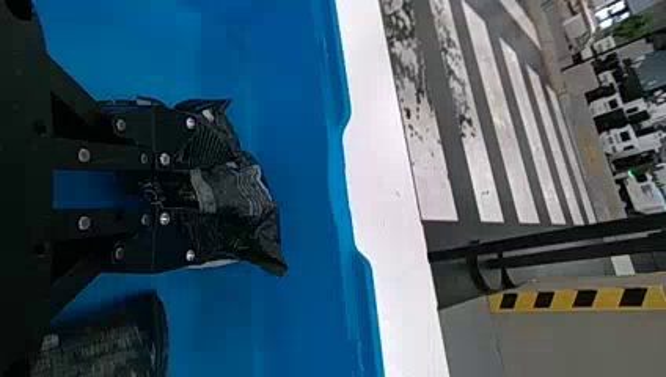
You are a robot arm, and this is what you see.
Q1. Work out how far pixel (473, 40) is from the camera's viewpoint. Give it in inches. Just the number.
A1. 115.5

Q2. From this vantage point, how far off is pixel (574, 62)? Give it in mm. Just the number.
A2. 5817

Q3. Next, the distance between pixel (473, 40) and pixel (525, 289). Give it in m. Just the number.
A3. 2.122

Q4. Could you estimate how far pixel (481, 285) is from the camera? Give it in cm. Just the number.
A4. 185.6

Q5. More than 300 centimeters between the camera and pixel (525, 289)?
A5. No.

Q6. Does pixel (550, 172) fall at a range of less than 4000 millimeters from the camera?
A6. Yes.

